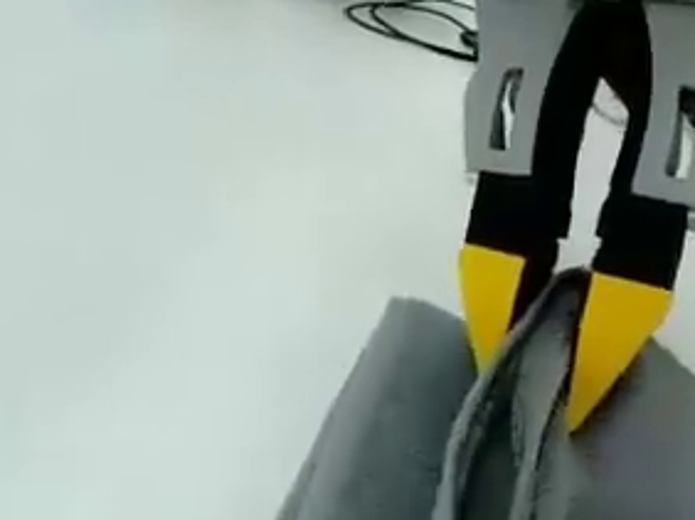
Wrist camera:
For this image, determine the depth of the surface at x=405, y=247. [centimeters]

Approx. 26.4 centimeters

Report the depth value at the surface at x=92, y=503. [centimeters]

Approx. 13.9 centimeters

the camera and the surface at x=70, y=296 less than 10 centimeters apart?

No

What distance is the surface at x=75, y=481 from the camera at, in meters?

Approx. 0.142 meters

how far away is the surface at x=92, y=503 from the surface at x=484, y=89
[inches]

Approx. 6.9 inches

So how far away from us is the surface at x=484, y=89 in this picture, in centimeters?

Approx. 15.4 centimeters

